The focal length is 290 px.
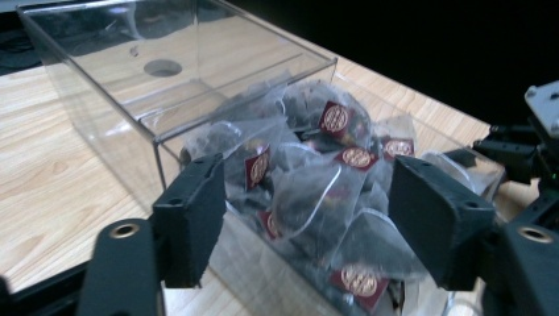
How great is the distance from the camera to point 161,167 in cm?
14.6

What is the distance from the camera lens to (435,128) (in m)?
0.38

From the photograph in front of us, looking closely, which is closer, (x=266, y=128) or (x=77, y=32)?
(x=266, y=128)

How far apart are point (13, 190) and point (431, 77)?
821mm

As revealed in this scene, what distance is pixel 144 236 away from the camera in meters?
0.06

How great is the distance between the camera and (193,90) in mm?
354

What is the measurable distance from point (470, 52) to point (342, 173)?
697mm

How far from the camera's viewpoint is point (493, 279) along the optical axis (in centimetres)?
6.4

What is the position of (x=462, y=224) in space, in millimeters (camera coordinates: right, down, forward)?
(44, 16, 68)

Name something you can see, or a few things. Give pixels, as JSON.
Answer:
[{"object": "clear box", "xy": [132, 84]}]

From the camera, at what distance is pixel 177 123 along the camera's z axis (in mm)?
305

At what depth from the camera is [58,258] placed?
0.20 metres

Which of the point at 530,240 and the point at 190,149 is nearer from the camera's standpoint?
the point at 530,240

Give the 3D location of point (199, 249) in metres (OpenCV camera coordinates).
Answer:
(-0.021, 0.024, 0.075)

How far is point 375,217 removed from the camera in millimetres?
133

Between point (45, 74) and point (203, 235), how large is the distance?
0.39m

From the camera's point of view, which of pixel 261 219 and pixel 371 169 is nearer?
pixel 261 219

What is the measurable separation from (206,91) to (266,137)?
0.762 feet
